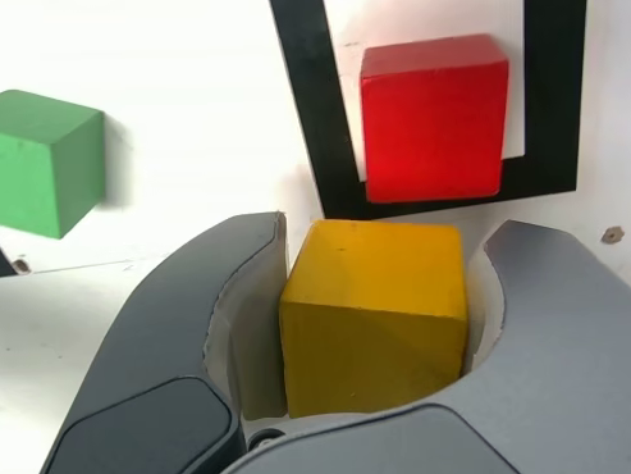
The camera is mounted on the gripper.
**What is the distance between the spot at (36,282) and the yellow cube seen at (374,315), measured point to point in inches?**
8.7 inches

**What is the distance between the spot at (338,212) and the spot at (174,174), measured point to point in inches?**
2.8 inches

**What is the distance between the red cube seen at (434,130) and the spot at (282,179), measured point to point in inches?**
3.0 inches

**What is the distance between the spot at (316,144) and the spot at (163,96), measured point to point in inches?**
2.5 inches

